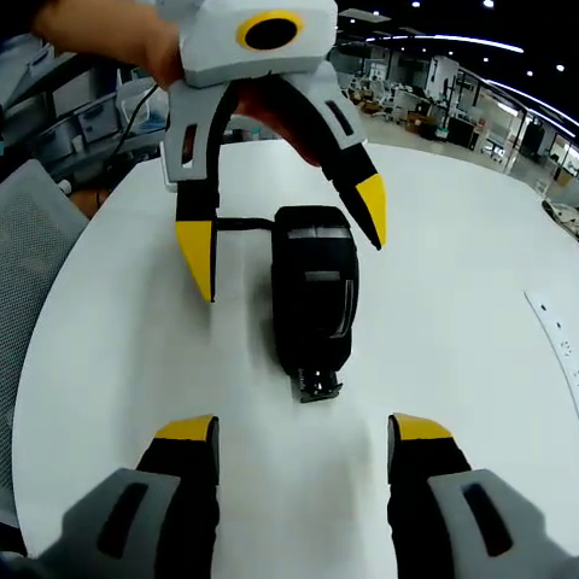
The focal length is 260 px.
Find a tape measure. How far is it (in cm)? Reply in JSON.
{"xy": [315, 294], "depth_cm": 12.2}
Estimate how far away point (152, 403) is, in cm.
14.1
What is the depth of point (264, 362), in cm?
16.8
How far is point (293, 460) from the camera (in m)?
0.129
